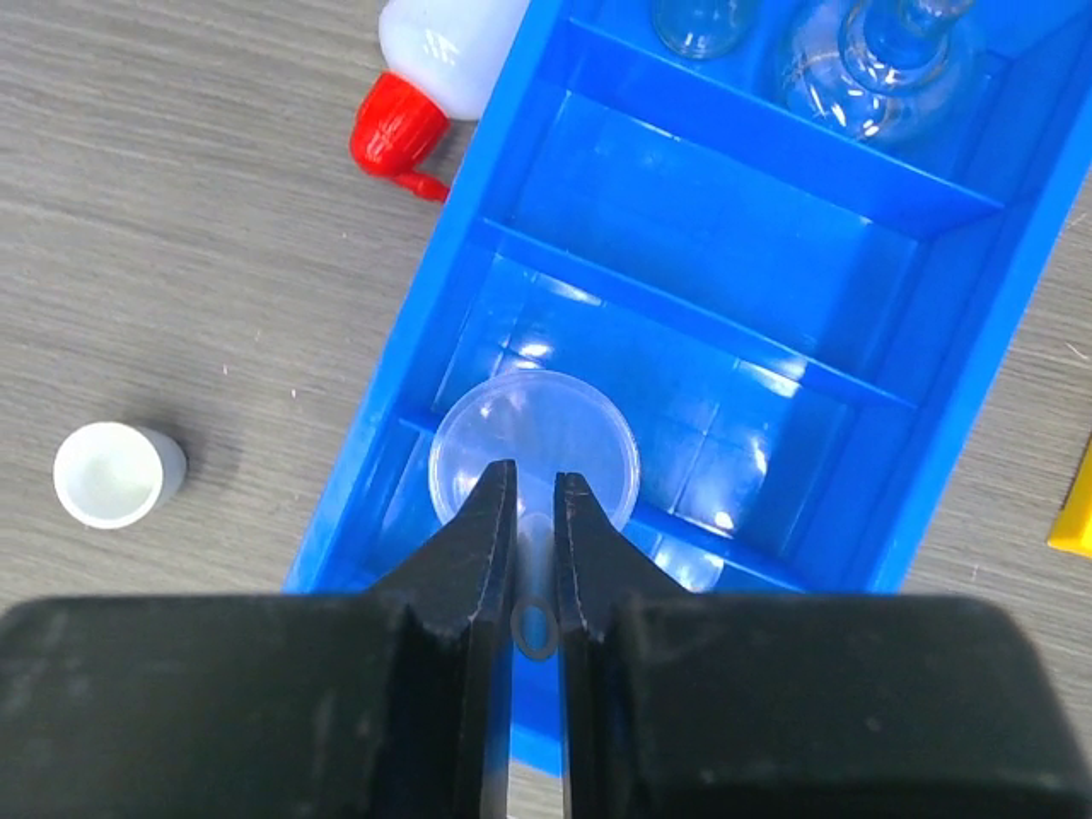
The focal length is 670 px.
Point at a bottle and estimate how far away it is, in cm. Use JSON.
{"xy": [877, 69], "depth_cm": 24.3}
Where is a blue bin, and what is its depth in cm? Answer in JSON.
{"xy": [794, 299], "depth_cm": 30.8}
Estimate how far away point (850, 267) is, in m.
0.31
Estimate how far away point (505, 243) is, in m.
0.27
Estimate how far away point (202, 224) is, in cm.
31.4
